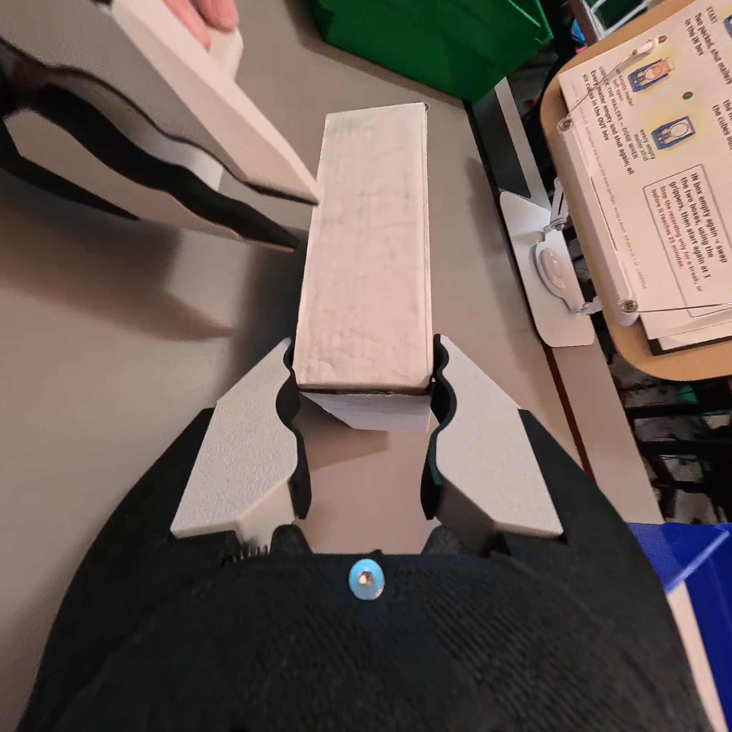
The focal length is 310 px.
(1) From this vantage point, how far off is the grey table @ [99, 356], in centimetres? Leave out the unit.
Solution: 15.0
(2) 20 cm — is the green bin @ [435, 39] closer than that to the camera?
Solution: no
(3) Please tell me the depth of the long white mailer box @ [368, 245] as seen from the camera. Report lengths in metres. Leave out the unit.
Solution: 0.131
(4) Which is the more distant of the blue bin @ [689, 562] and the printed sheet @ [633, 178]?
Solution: printed sheet
